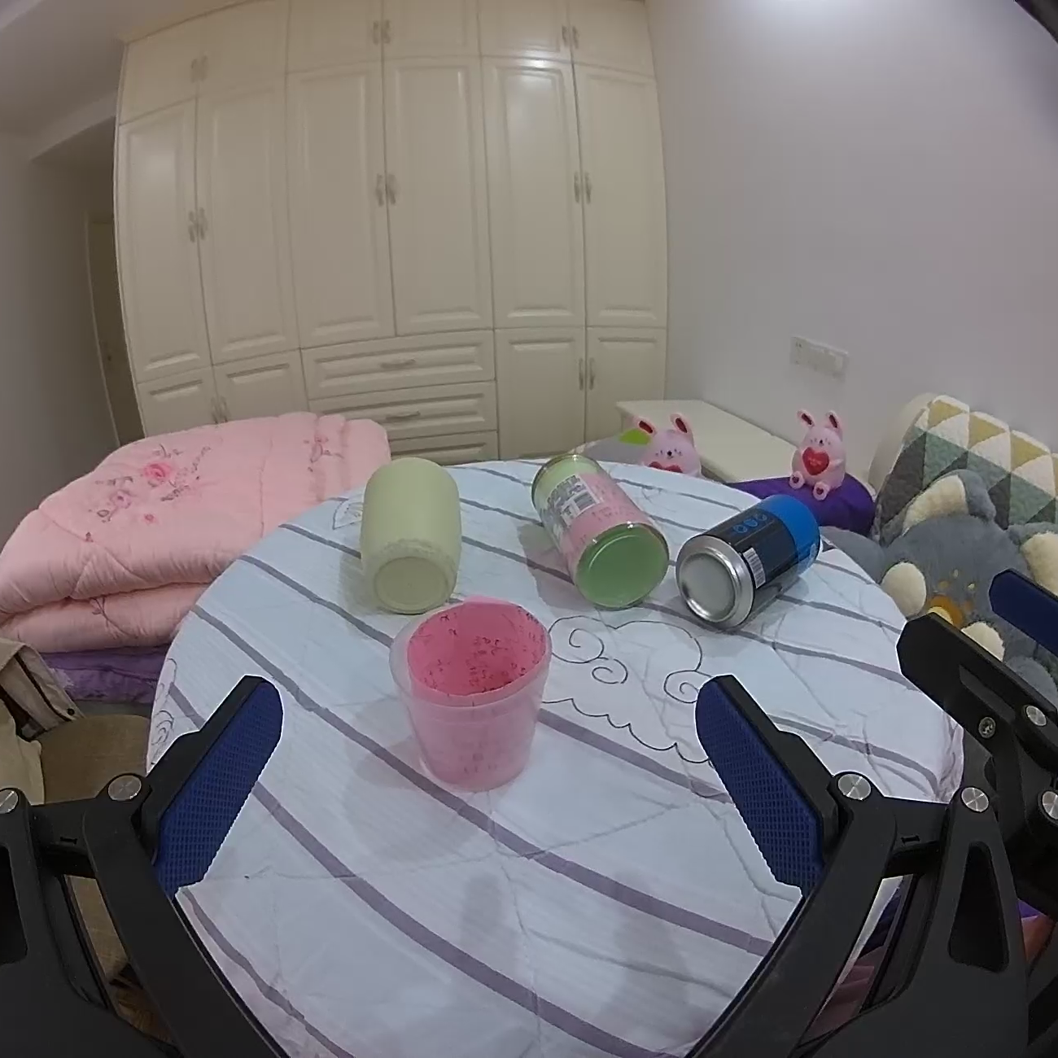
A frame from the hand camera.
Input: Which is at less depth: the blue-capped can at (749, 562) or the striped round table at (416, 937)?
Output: The striped round table
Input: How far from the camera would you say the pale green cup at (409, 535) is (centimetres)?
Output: 31.8cm
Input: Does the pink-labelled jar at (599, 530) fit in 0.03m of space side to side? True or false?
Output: False
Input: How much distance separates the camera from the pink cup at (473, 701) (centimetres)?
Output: 18.0cm
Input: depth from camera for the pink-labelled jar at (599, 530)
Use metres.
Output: 0.309m
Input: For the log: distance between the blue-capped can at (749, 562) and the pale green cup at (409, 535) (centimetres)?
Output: 21.4cm
